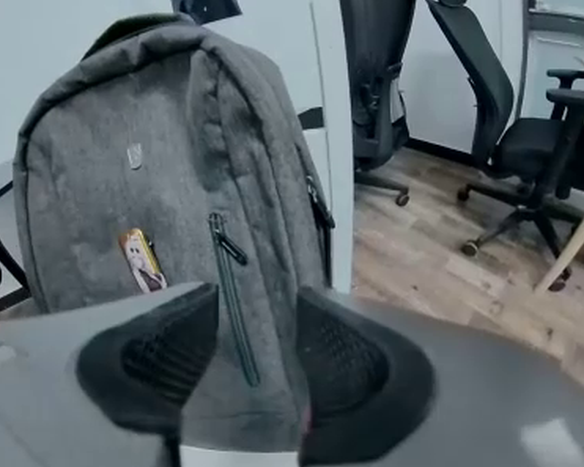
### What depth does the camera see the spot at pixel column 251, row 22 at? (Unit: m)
0.925 metres

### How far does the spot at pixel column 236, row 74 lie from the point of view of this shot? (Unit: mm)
115 millimetres

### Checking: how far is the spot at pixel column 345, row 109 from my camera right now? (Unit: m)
0.209 metres

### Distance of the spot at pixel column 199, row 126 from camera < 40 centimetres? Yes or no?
yes

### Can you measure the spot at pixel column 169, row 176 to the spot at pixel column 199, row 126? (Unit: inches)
2.2 inches

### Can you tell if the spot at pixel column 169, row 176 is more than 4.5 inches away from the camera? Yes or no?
yes

